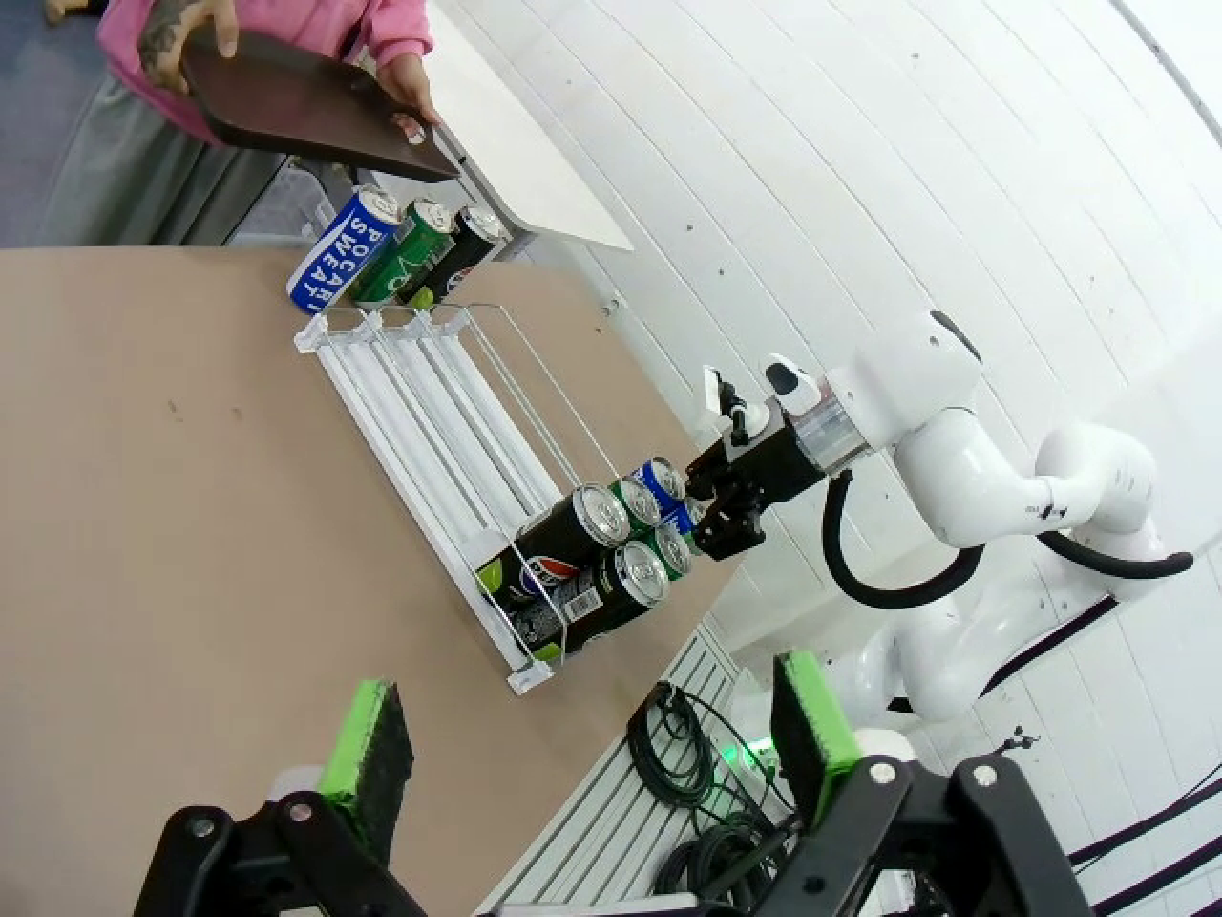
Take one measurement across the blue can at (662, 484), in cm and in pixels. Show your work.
Physical size ≈ 5.2 cm
Endpoints: (644, 465), (681, 504)
Apparent size = √((681 - 644)² + (504 - 465)²) = 54 px
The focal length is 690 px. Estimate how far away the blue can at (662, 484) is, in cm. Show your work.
Depth = focal length · physical size / apparent size = 690 · 5.2 / 54 = 66.4 cm
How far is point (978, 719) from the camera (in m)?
1.950
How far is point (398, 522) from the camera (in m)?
0.570
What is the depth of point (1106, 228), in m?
1.576
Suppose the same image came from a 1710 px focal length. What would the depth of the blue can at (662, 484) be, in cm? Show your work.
Depth = focal length · physical size / apparent size = 1710 · 5.2 / 54 = 164.7 cm
